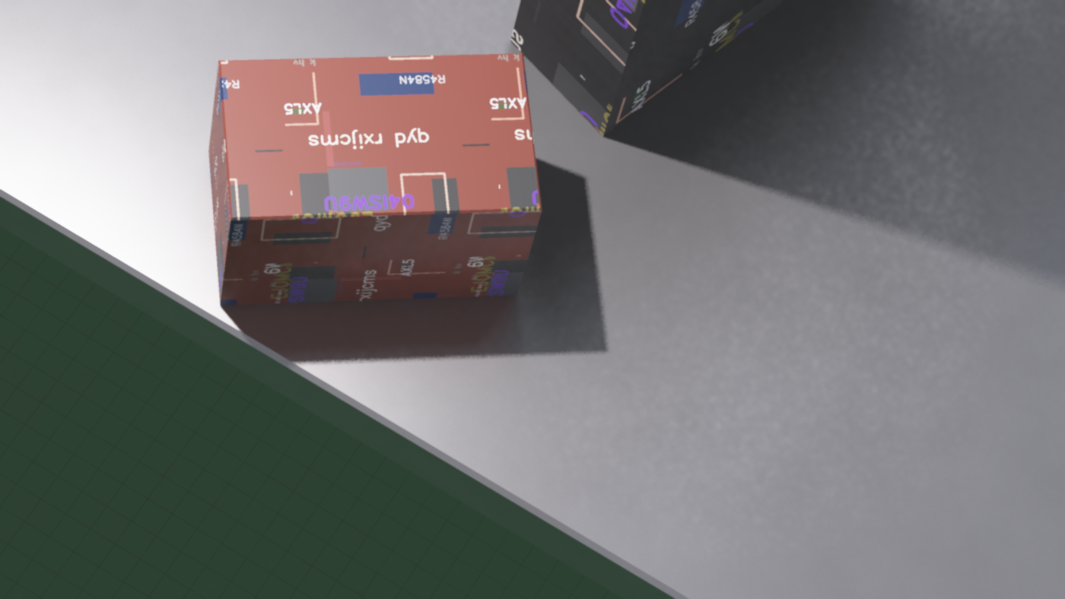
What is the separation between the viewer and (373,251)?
1334 mm

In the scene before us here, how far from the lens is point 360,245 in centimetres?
132.8

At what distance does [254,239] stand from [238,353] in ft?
0.233

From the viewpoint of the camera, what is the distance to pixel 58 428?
2.310 metres

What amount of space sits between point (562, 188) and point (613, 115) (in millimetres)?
35

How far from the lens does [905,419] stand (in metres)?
1.379

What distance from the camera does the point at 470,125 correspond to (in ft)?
4.360

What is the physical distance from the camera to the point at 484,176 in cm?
132.0

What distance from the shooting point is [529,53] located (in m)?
1.424

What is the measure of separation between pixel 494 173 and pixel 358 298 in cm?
8.4

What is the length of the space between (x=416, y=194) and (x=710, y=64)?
0.179 m

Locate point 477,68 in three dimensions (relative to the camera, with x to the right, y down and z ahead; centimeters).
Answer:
(-2.1, -8.7, 134.0)

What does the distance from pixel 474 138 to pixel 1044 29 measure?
27.6 cm

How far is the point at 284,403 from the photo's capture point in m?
2.339

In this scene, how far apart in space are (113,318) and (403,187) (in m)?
1.062

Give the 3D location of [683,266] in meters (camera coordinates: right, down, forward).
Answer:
(0.059, -0.013, 1.396)

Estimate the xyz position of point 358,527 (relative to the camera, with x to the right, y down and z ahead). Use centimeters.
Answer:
(-11.2, 14.7, 230.7)

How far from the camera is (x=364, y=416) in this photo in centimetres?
135.4
